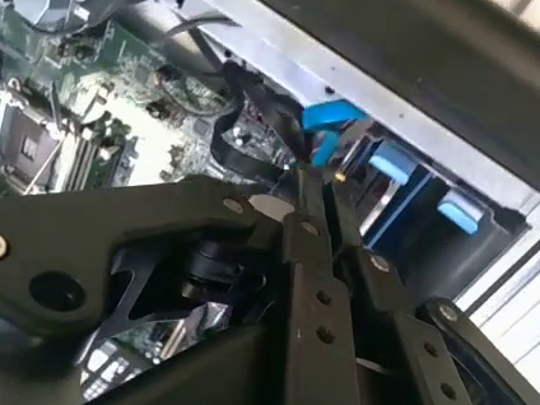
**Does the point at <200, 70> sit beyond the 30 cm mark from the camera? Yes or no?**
Yes

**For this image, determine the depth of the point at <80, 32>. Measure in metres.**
0.387 m

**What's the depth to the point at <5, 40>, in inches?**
16.5 in

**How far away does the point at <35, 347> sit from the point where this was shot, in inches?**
2.6 in

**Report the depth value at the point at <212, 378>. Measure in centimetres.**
7.4 cm

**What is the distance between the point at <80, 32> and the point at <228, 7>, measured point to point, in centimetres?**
25.1 cm

